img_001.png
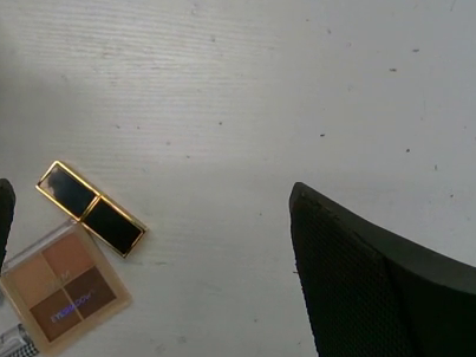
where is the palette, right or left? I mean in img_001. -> left
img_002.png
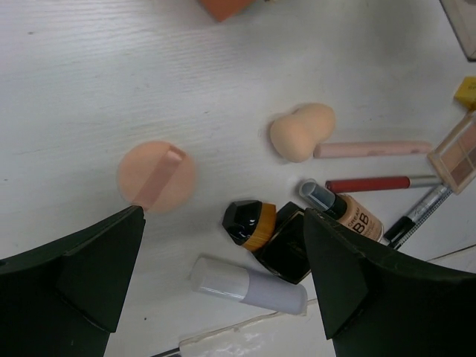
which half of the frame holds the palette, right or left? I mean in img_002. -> right
